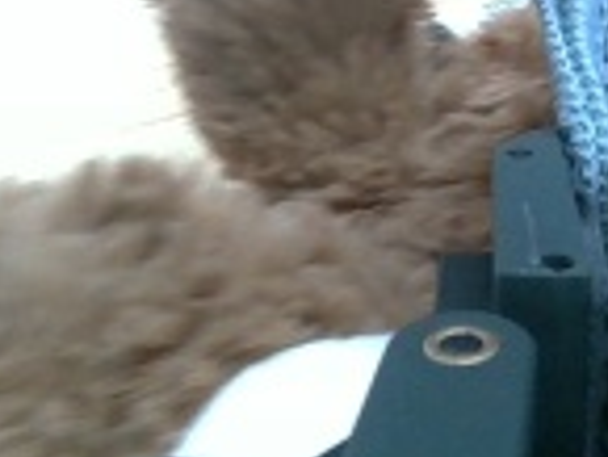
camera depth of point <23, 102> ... 26cm
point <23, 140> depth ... 25cm
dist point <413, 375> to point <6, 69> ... 21cm
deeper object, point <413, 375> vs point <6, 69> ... point <6, 69>
